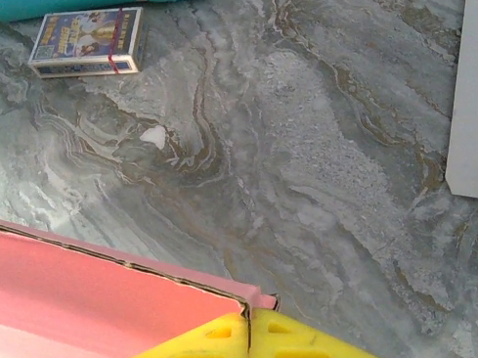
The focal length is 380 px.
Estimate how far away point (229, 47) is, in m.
0.324
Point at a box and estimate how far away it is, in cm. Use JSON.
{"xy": [83, 42], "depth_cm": 31.4}
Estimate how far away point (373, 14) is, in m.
0.328
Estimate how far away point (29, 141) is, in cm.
29.6
